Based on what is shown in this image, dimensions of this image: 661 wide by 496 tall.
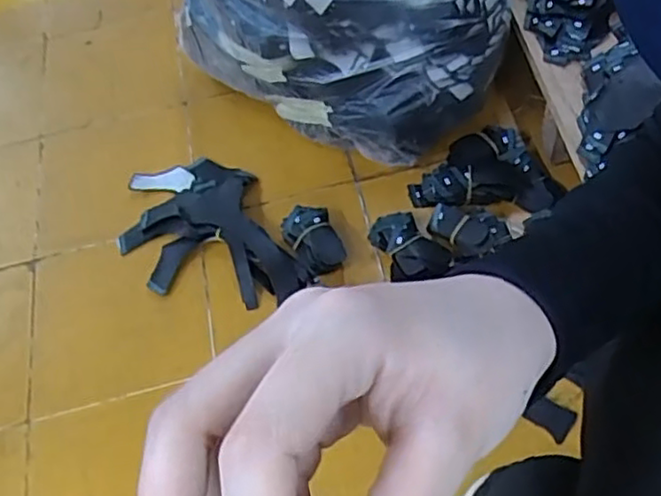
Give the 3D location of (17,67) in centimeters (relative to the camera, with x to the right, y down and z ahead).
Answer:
(-47.1, -27.5, 106.3)

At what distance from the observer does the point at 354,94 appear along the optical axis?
0.773 metres

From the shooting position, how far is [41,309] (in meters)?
0.800

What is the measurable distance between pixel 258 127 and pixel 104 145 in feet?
0.683

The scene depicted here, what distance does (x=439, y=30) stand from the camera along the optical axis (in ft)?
2.291

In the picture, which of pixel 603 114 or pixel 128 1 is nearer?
pixel 603 114

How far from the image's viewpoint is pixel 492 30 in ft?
2.370

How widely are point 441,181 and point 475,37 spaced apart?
6.69 inches

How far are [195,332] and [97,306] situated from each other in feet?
0.371

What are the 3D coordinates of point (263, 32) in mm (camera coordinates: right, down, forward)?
(-73, -240, 749)

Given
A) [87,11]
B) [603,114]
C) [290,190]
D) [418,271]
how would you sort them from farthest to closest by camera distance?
1. [87,11]
2. [290,190]
3. [418,271]
4. [603,114]

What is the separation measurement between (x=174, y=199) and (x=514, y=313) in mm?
691

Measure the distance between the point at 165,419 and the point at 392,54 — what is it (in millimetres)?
615

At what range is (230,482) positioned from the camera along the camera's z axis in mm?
162

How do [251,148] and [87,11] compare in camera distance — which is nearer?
[251,148]

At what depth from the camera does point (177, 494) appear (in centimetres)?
17.9

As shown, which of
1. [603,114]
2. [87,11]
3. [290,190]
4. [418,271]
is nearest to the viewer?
[603,114]

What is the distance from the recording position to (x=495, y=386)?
0.201 m

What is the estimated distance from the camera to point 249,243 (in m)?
0.800

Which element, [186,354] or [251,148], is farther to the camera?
[251,148]

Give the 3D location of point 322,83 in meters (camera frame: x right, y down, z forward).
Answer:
(-0.008, -0.188, 0.769)

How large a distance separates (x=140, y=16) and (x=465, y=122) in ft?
1.768

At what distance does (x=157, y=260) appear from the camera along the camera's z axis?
0.828 metres
